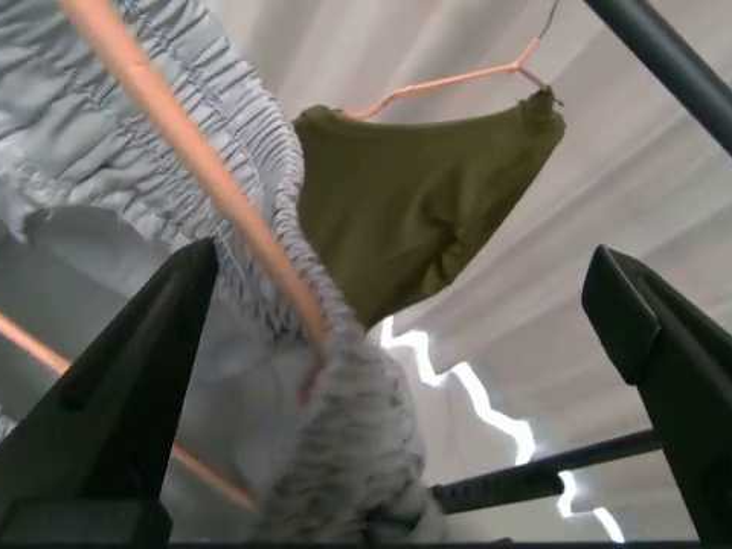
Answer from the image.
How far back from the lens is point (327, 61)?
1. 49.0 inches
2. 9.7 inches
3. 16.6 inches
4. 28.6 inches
1. 49.0 inches
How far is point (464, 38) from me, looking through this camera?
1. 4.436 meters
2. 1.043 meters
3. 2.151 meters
2. 1.043 meters
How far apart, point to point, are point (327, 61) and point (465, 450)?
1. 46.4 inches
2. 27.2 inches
1. 46.4 inches
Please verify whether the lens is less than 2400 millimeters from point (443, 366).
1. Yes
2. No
1. Yes
